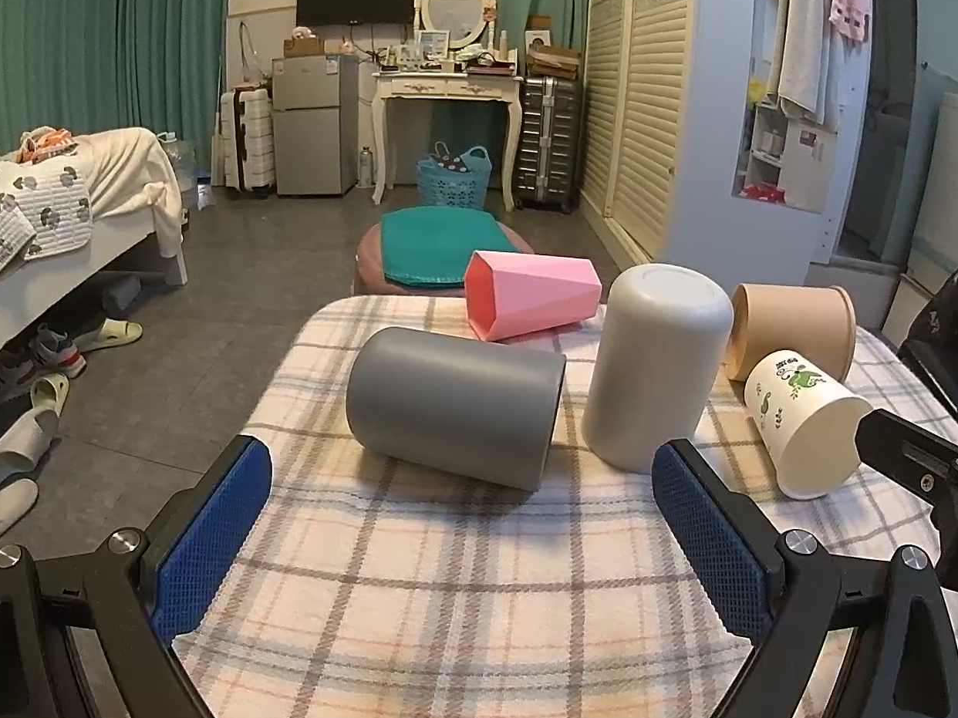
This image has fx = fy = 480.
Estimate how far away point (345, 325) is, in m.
0.377
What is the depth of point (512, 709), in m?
0.130
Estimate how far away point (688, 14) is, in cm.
105.6
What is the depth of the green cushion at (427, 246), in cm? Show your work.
Real size ~ 18.8 cm
Edge pixels: (381, 246), (514, 246)
Apparent size = 514 - 381 = 133 px
Depth = focal length * real size / apparent size = 480 * 18.8 / 133 = 67.8 cm
